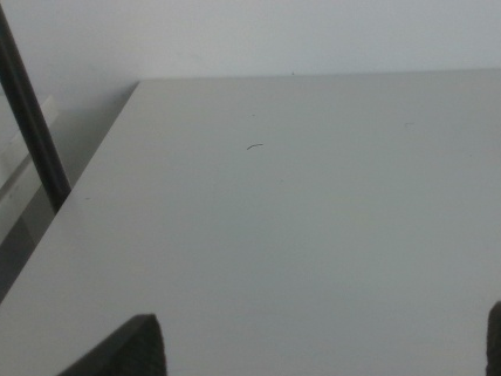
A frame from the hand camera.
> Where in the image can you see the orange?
I'd need a view that shows the orange, and this one doesn't.
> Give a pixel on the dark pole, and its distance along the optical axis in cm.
(20,100), 39.2 centimeters
